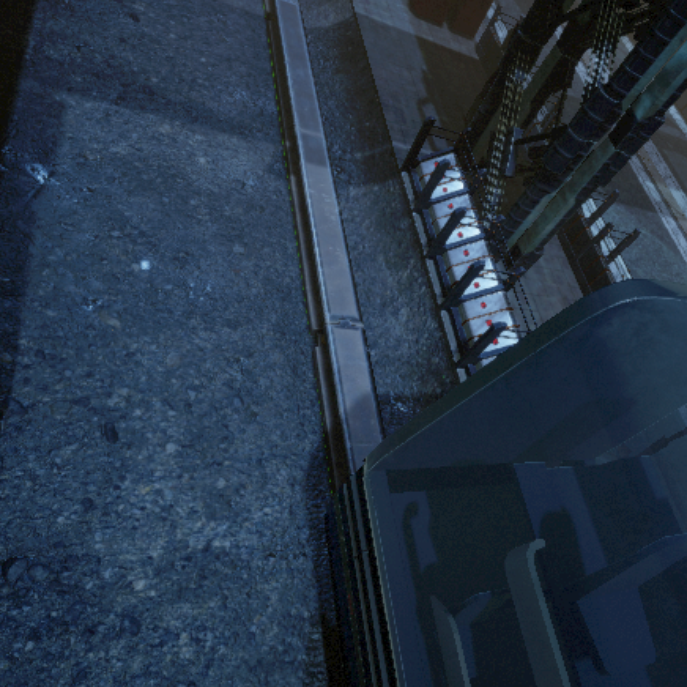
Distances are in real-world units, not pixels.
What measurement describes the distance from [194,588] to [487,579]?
12.2 ft

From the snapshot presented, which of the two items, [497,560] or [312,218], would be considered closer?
[497,560]

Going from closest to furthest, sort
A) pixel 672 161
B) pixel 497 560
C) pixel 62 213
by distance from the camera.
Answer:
pixel 497 560, pixel 62 213, pixel 672 161

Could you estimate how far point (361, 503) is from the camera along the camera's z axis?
459 cm

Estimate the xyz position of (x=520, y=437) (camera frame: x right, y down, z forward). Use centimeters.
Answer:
(157, 83, 423)

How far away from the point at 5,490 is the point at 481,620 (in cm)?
572

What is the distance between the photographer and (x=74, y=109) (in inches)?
406

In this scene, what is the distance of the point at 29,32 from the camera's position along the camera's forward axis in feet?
36.3

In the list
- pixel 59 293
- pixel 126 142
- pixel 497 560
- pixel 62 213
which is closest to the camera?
pixel 497 560

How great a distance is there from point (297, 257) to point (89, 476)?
5290 mm

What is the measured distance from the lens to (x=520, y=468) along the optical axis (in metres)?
3.49

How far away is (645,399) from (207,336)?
21.5 feet

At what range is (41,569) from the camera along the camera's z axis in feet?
19.9

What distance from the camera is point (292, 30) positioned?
13.2 m

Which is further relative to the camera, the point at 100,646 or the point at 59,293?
the point at 59,293

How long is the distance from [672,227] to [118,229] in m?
14.5

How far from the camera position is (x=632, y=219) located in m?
13.7

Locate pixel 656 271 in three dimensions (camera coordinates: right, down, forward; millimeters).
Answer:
(8256, -1871, 12575)

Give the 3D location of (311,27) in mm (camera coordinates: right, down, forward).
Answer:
(-749, -8518, 14787)

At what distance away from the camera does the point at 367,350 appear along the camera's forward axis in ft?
27.7

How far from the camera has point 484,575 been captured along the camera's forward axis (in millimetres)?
4911

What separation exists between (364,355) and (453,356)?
4.98 ft

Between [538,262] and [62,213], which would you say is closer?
[62,213]
